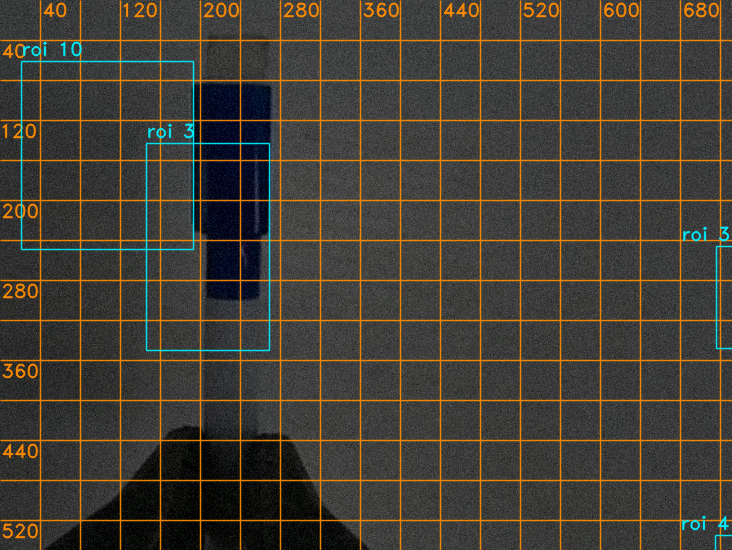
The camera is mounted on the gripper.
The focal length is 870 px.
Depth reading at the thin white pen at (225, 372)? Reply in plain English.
Approximately 136 millimeters.
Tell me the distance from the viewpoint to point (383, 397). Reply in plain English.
Close to 225 millimeters.
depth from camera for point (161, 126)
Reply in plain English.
Roughly 198 millimeters.
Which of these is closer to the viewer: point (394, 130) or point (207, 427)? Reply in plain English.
The nearer one is point (207, 427).
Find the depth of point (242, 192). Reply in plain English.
About 131 millimeters.
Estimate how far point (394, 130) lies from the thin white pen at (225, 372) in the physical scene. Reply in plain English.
The distance is about 101 millimeters.
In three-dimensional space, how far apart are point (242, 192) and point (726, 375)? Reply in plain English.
About 183 millimeters apart.
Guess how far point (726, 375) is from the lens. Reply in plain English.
260 millimeters, roughly.
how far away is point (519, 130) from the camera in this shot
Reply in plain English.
Depth: 229 millimeters.
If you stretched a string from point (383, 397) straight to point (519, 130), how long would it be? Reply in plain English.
The distance is about 76 millimeters.
